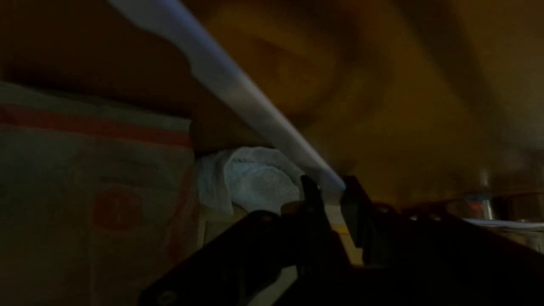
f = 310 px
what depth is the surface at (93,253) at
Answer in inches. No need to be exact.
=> Approximately 5 in
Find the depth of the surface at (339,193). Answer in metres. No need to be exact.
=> Approximately 0.17 m
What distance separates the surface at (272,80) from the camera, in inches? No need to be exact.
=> Approximately 6 in
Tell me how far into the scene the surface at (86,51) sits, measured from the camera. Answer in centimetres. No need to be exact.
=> Approximately 13 cm
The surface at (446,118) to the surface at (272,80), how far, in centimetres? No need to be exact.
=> Approximately 10 cm
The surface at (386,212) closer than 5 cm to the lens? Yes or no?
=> No
